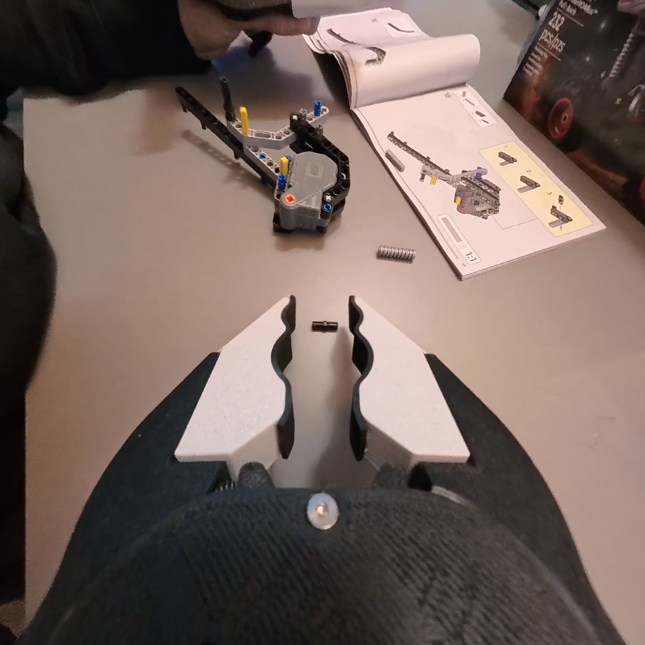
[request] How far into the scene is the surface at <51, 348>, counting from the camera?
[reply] Around 163 mm.
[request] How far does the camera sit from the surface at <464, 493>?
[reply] The camera is 56 mm from the surface at <464, 493>.
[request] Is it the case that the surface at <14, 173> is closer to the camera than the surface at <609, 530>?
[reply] No
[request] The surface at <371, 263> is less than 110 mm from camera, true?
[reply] No
